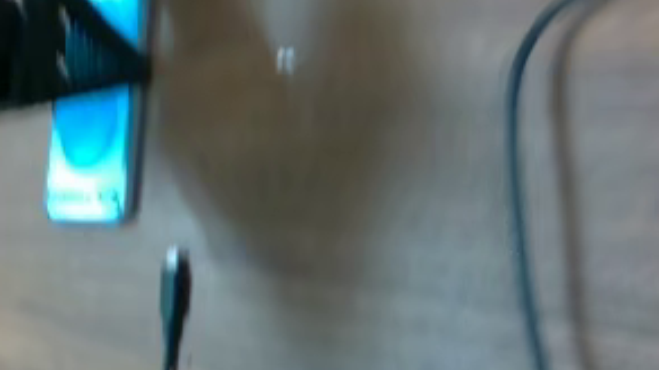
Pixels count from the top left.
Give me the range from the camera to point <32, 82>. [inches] 11.2 inches
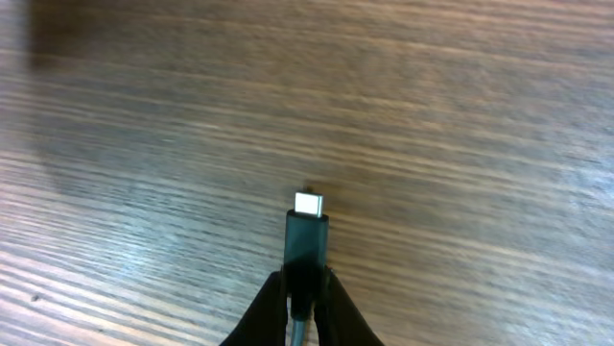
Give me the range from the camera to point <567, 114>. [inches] 3.0 inches
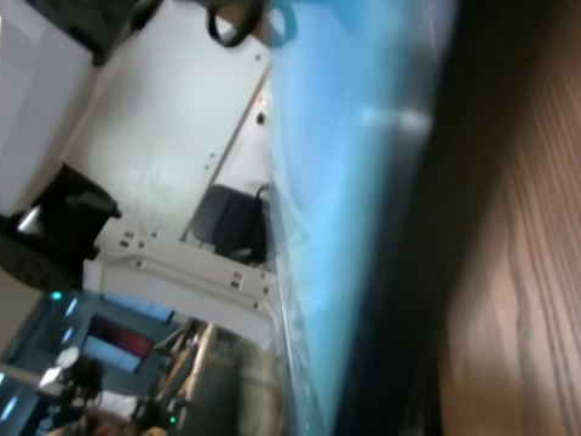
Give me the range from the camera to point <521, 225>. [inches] 15.4 inches
